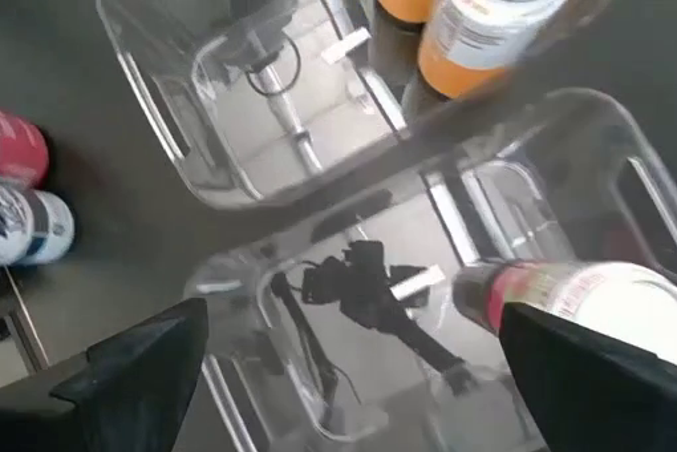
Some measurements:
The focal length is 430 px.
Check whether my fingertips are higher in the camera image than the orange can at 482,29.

No.

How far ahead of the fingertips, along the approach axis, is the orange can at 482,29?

5.7 inches or so.

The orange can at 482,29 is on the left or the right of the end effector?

Right, no doubt.

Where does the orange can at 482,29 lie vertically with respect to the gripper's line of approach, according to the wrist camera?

Offset is 3.1 inches up.

